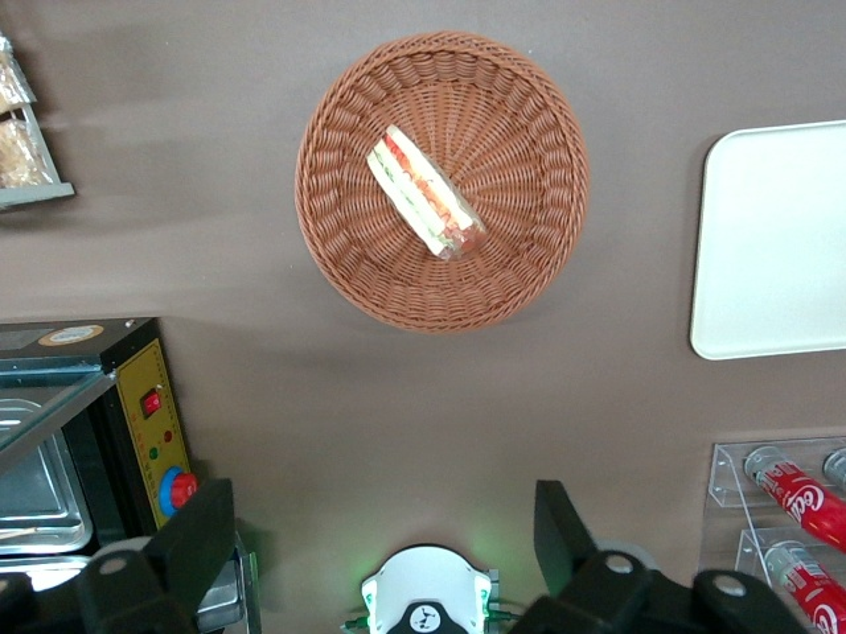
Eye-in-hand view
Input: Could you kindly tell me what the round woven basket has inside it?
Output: A wrapped sandwich
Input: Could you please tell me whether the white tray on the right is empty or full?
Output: Empty
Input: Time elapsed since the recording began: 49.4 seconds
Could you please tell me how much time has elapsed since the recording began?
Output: 49.4 seconds have elapsed since the recording began.
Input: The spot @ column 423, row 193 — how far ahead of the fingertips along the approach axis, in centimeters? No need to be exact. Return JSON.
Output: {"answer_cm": 33}
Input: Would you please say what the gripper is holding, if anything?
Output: Nothing
